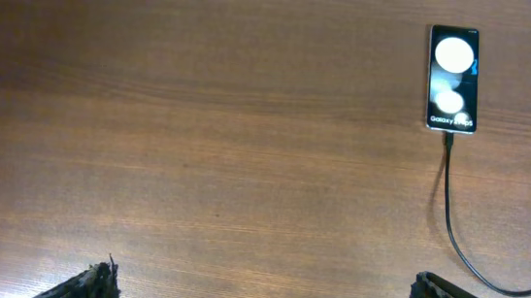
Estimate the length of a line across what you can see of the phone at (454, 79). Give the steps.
Actual size ≈ 7.0 cm
Edge pixels: (429, 78), (476, 80)
Apparent size = √((476 - 429)² + (80 - 78)²) = 47 px
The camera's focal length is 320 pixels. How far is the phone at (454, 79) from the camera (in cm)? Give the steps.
Depth = focal length × actual size / apparent size = 320 × 7.0 / 47 = 47.7 cm
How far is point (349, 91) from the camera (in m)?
0.462
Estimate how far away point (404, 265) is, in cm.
42.1
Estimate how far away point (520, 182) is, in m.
0.438
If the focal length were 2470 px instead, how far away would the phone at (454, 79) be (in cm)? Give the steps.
Depth = focal length × actual size / apparent size = 2470 × 7.0 / 47 = 367.9 cm
